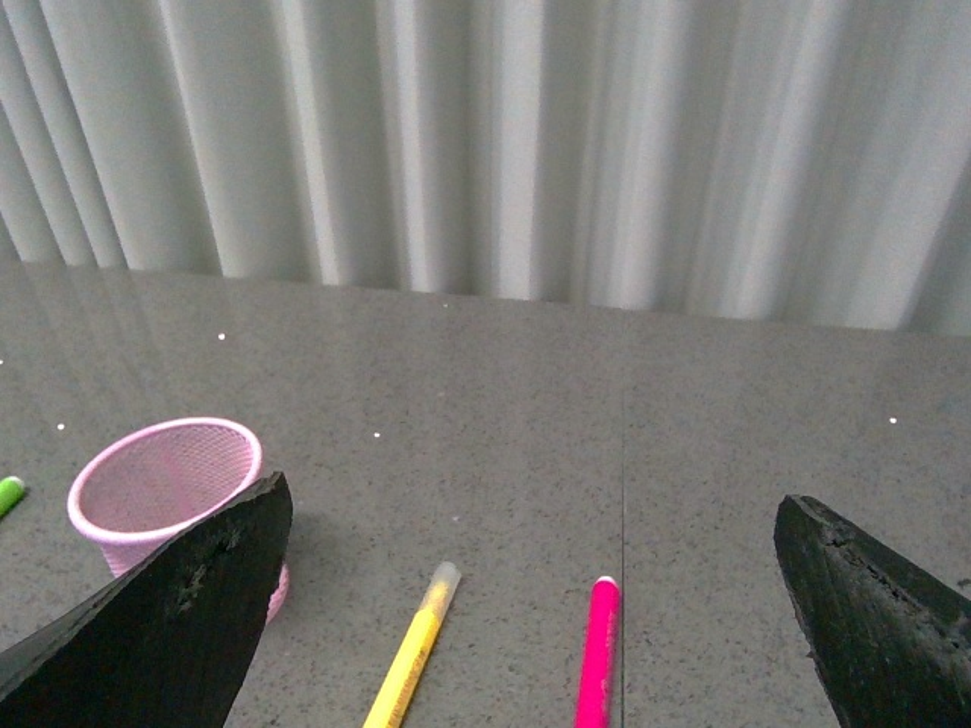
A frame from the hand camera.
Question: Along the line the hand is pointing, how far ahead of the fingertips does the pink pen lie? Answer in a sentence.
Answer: Along the tool axis, the pink pen sits beyond the tool tip by 121 millimetres.

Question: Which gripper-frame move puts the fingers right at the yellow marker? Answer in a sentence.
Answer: The three-part move needed to put the fingertips on the yellow marker is 47 millimetres left, 210 millimetres down and 119 millimetres forward.

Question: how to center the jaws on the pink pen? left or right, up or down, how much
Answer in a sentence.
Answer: You point straight at the pink pen after moving 52 millimetres right and 213 millimetres down.

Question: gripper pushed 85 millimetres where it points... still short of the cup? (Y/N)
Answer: Y.

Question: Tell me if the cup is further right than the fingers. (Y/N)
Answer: N.

